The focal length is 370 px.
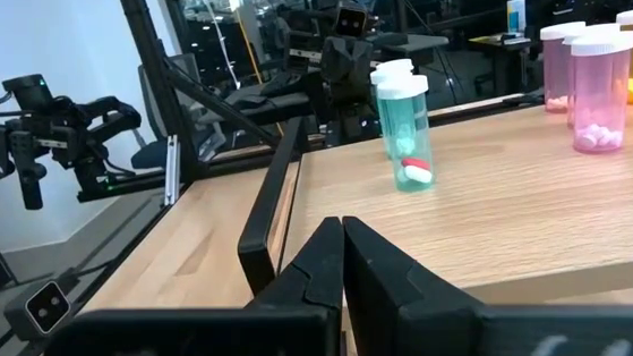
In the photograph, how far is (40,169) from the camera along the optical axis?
2.162 feet

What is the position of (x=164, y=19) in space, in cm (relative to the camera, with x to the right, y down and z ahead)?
(-148.3, -154.3, 349.8)

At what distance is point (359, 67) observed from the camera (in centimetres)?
54.0

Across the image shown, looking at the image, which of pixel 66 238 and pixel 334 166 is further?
pixel 66 238

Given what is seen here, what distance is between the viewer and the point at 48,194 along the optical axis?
272.0cm

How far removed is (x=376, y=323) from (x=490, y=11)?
4.012 metres

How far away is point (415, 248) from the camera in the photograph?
17.5cm

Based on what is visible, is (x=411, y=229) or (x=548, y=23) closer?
(x=411, y=229)

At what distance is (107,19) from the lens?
9.786 feet

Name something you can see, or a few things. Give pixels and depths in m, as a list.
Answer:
- blue-green bottle [404, 123]: 0.233 m

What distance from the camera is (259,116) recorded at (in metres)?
1.099

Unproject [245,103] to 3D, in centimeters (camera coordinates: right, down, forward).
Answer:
(-21.7, -22.6, 110.9)

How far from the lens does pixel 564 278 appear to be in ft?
0.475

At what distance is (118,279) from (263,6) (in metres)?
3.556

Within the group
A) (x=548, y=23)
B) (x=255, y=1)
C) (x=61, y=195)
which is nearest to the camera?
(x=548, y=23)

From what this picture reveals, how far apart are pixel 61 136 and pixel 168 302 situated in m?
0.540

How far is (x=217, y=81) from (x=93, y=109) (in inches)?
122.92

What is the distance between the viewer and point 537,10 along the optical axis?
2131 mm
